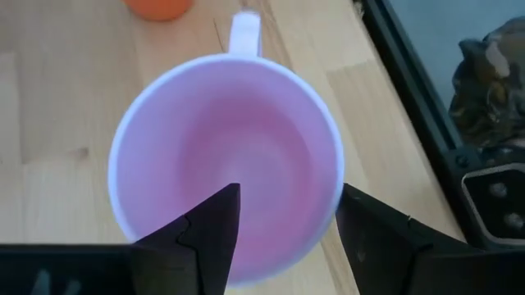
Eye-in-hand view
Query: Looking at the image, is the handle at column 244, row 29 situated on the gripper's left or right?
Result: It's left for the handle at column 244, row 29.
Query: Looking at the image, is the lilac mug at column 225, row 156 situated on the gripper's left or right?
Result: It's left for the lilac mug at column 225, row 156.
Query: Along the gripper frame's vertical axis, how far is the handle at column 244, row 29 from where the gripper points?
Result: Should be 6.7cm up.
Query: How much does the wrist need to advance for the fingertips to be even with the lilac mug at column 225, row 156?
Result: 4.6cm or so.
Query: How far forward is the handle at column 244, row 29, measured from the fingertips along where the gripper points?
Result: 4.1cm forward.
